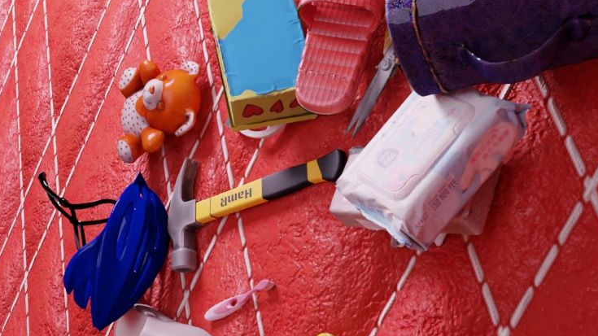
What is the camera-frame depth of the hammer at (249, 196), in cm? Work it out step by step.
Edge pixels: (171, 268), (347, 155)
True size across the view ~ 28.9 cm
Size in pixels = sqrt((347 - 171)**2 + (268 - 155)**2) = 209 px
Focal length ~ 750 px
Distance from the camera = focal length * true size / size in pixels = 750 * 28.9 / 209 = 103.7 cm
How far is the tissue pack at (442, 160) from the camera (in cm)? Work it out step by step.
Edge pixels: (333, 213), (529, 105)
True size across the view ~ 22.2 cm
Size in pixels = sqrt((529 - 333)**2 + (213 - 105)**2) = 224 px
Distance from the camera = focal length * true size / size in pixels = 750 * 22.2 / 224 = 74.3 cm
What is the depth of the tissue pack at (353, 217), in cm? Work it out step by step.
Edge pixels: (333, 193), (487, 216)
True size across the view ~ 17.0 cm
Size in pixels = sqrt((487 - 333)**2 + (216 - 193)**2) = 156 px
Distance from the camera = focal length * true size / size in pixels = 750 * 17.0 / 156 = 81.7 cm
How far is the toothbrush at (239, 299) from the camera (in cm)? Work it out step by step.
Edge pixels: (205, 319), (274, 283)
True size across the view ~ 10.5 cm
Size in pixels = sqrt((274 - 205)**2 + (319 - 283)**2) = 78 px
Distance from the camera = focal length * true size / size in pixels = 750 * 10.5 / 78 = 101.0 cm
